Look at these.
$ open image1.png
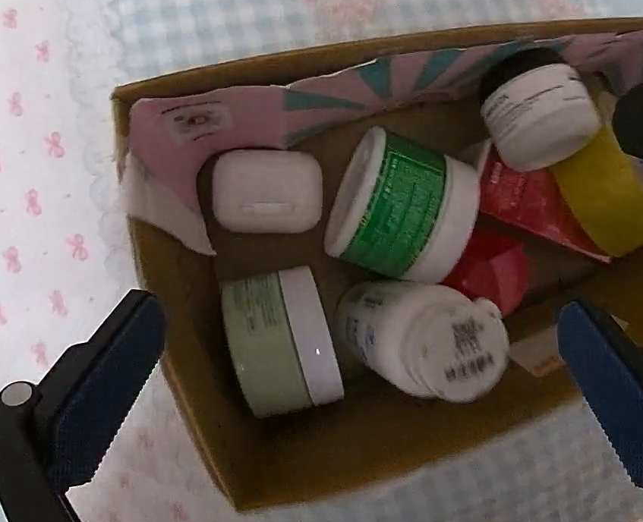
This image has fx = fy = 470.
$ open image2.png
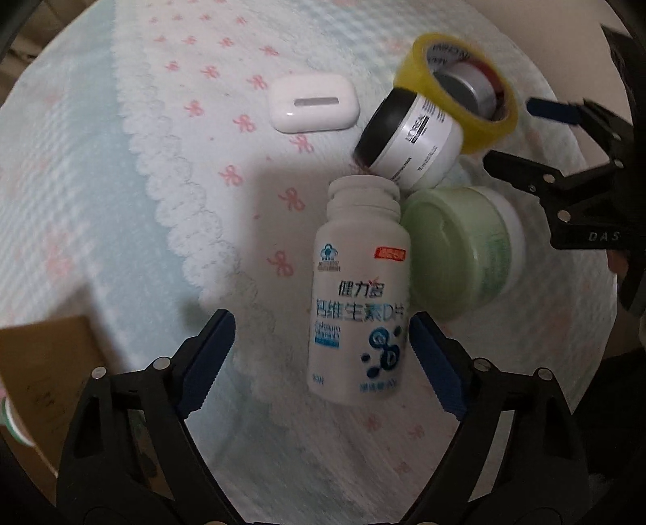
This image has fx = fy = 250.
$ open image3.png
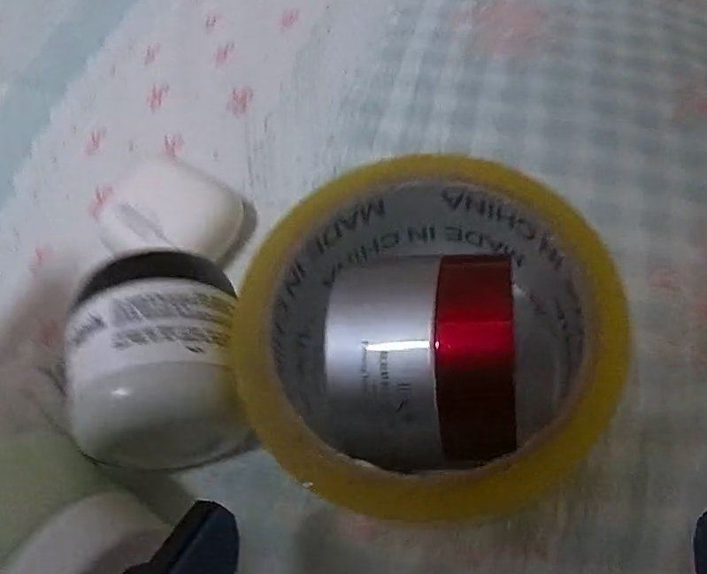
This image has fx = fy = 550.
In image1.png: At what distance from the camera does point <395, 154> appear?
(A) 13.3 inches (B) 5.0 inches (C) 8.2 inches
C
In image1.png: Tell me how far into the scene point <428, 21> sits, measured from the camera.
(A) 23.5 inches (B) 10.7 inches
B
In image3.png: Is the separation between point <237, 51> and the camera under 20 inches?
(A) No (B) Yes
B
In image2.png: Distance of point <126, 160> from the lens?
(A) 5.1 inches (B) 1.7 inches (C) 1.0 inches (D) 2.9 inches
A
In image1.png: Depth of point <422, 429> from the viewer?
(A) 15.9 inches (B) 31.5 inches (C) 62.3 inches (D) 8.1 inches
D
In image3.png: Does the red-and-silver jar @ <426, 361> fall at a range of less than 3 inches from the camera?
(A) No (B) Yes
A
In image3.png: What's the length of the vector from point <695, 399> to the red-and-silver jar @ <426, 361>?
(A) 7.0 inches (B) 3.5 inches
B
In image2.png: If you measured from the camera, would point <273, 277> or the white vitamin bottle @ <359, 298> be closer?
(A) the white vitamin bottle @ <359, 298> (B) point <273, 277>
A
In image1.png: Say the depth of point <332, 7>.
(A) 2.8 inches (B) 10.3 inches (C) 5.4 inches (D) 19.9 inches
B
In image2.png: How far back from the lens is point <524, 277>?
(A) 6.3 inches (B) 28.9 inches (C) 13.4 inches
A
